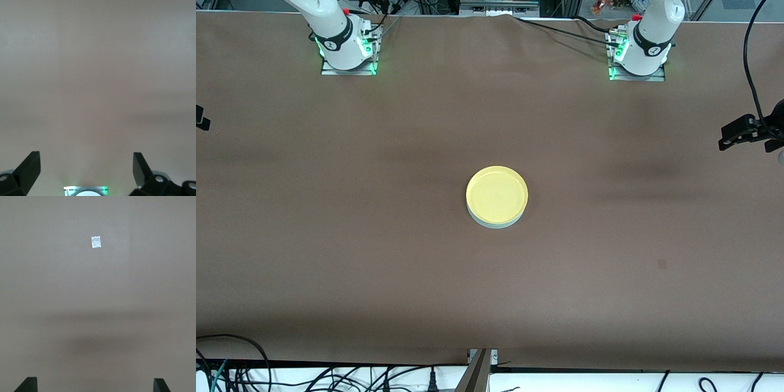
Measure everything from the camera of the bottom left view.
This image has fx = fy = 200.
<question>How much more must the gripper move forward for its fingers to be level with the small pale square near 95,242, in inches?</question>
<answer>About 15.4 in, forward only.</answer>
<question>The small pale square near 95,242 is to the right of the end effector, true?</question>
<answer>No</answer>
